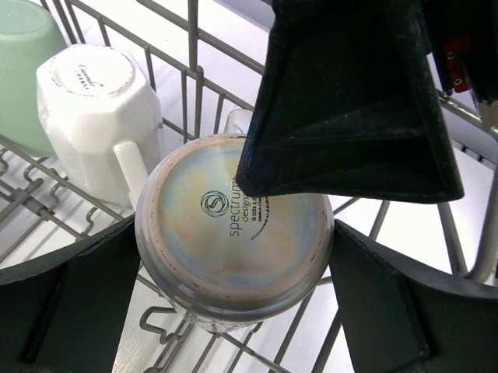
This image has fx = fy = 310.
Does the iridescent cup at (x=234, y=258) fail to be farther from the camera than the white mug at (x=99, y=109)?
yes

Should a person facing the camera turn left to look at the white mug?
no

Splitting the picture with one vertical line so the green cup at (x=32, y=38) and the iridescent cup at (x=234, y=258) land on different sides, which side gets the iridescent cup at (x=234, y=258): right or left?
right

If this were one lens of a stereo pair, which would show the larger disparity between left and right images: the iridescent cup at (x=234, y=258) or the green cup at (x=32, y=38)?
the iridescent cup

If a person looks straight into the lens, is the iridescent cup at (x=234, y=258) on their right side relative to the green cup at (x=32, y=38)?
no

If y coordinates were measured upward from the bottom edge of the photo, which of the green cup at (x=32, y=38) or the iridescent cup at (x=234, y=258) would have the larger y?
the green cup

